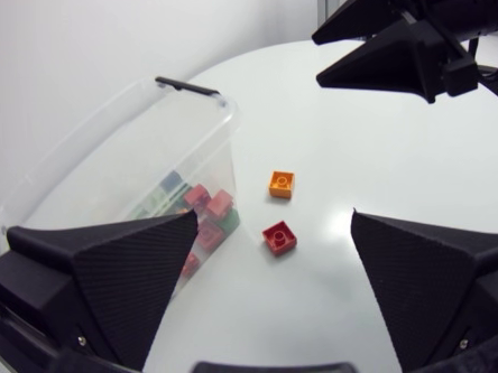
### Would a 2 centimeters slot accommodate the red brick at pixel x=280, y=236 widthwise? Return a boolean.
false

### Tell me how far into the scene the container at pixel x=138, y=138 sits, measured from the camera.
about 31.9 centimeters

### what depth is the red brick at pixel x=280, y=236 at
about 30.9 centimeters

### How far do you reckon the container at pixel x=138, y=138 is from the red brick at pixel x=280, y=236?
about 23.5 centimeters

